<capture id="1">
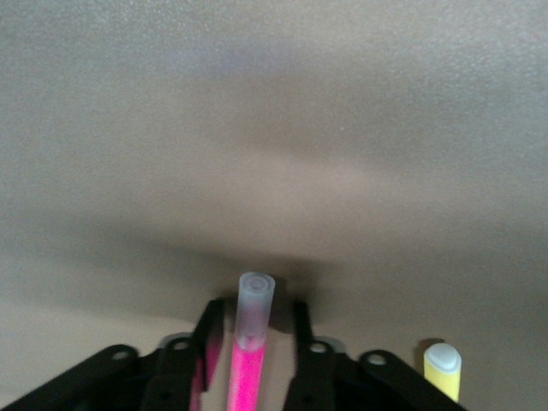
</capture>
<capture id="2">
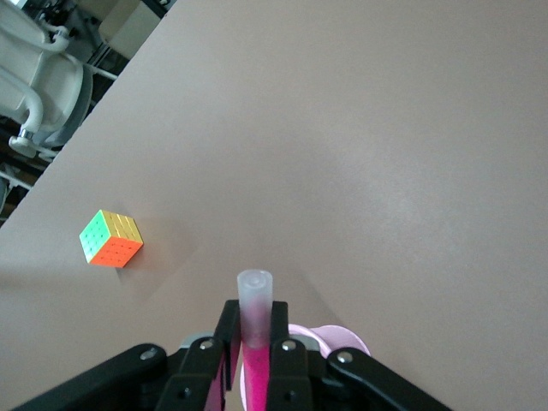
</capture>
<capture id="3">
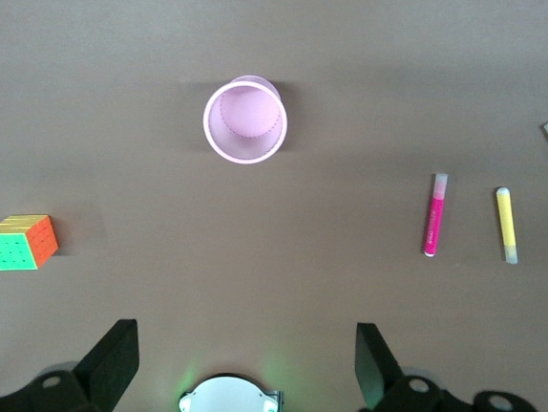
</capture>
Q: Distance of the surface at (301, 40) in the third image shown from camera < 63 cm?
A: Yep.
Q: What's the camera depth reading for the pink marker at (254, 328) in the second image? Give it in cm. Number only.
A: 14.9
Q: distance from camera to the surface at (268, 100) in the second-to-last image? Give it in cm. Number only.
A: 46.9
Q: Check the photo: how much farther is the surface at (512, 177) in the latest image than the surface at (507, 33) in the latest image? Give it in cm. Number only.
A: 7.9
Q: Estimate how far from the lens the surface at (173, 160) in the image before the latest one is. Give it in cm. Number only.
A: 54.1
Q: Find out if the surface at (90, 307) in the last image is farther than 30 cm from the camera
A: Yep.
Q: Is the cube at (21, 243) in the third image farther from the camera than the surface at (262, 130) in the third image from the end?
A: Yep.
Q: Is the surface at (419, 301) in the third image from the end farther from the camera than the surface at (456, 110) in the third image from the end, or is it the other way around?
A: surface at (419, 301) in the third image from the end
